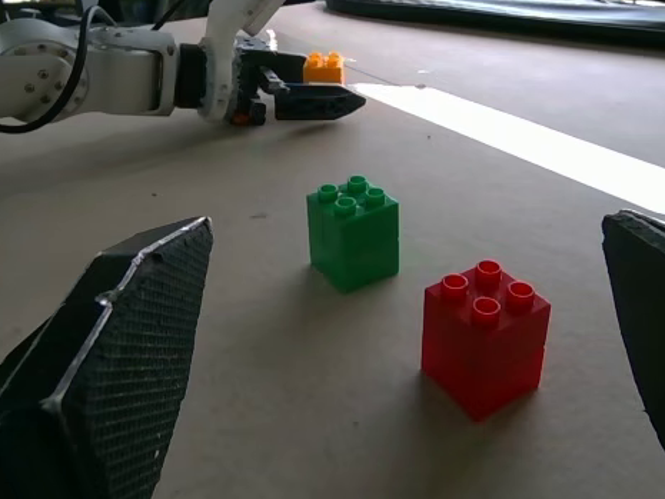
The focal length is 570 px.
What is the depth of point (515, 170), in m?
0.357
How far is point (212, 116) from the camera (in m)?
0.410
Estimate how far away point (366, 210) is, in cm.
24.8
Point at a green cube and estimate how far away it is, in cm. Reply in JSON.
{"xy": [353, 235], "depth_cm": 24.5}
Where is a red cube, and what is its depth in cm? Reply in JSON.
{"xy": [484, 335], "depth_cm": 17.7}
